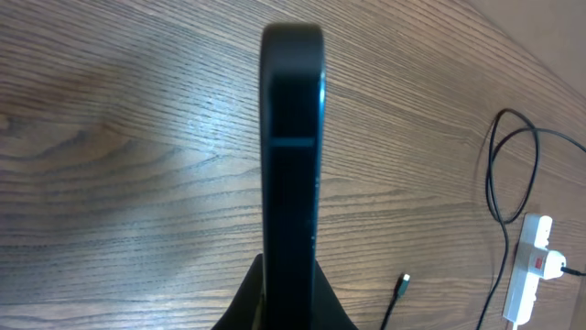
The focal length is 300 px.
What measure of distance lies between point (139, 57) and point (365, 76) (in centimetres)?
21.5

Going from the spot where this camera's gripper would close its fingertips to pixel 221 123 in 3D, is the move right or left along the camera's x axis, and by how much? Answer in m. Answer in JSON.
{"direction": "left", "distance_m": 0.059}

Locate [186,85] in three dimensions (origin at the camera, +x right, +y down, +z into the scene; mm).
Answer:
(-83, -62, 230)

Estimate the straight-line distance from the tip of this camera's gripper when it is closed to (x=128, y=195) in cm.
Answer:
17.5

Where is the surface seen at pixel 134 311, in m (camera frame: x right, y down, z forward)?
(-0.126, 0.115, 0.234)

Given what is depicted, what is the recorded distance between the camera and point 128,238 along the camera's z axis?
0.737 feet

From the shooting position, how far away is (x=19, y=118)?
0.18 metres

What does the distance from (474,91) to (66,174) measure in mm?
478

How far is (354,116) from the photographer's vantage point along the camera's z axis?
0.32 m

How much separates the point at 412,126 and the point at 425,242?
0.17 meters

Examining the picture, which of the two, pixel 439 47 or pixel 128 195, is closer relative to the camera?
pixel 128 195

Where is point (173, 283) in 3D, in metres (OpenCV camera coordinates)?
(-0.100, 0.098, 0.246)

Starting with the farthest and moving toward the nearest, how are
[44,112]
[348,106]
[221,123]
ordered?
[348,106]
[221,123]
[44,112]

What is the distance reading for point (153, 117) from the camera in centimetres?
22.2

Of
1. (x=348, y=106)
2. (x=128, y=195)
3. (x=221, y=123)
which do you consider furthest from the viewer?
(x=348, y=106)

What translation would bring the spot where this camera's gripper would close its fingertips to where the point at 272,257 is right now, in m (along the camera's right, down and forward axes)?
(-0.003, -0.016, -0.036)

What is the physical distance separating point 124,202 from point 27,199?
5.5 centimetres

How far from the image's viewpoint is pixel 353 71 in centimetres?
30.8

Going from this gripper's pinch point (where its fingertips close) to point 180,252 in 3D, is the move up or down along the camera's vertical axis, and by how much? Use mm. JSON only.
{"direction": "down", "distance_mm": 38}

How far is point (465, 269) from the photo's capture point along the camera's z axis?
472 mm

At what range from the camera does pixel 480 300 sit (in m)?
0.51

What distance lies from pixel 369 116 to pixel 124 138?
23.7 cm

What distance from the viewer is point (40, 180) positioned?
194 millimetres

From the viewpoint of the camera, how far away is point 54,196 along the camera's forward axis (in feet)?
0.65

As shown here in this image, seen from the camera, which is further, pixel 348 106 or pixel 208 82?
pixel 348 106

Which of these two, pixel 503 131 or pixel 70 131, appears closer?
pixel 70 131

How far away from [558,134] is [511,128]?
18.1cm
